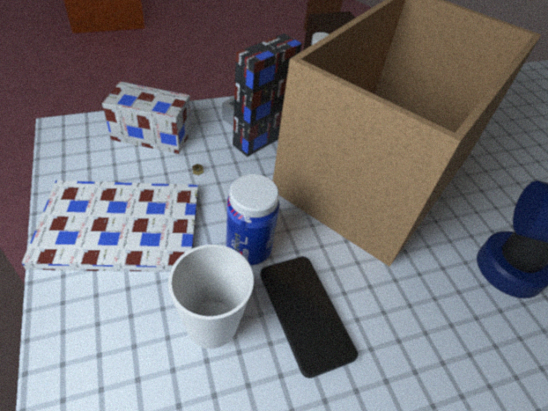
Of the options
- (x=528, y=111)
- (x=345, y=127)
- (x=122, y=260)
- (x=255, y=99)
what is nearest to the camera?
(x=345, y=127)

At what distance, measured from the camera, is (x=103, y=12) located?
2.428 m

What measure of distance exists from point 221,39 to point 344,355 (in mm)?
2464

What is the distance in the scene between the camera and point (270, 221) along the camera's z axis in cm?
48.2

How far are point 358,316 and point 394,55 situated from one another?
1.440 feet

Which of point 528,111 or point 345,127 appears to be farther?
point 528,111

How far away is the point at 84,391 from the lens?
43.1cm

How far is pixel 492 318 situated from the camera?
535mm

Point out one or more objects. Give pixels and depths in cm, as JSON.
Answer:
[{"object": "box", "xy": [148, 117], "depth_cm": 61.8}, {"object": "jar", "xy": [252, 217], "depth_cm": 47.2}, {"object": "phone", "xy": [307, 317], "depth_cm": 50.0}]

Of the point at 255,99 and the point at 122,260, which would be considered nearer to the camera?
the point at 122,260

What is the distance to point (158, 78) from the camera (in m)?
2.250

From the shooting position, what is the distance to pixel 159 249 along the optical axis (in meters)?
0.529

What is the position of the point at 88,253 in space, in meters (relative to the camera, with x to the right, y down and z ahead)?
(-0.228, 0.059, 0.515)

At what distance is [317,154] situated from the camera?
1.735 feet

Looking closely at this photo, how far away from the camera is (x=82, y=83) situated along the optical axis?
7.085ft

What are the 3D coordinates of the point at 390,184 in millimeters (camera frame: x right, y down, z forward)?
(132, -24, 484)

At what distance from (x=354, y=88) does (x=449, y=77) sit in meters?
0.307

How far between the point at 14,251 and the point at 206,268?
1337 millimetres
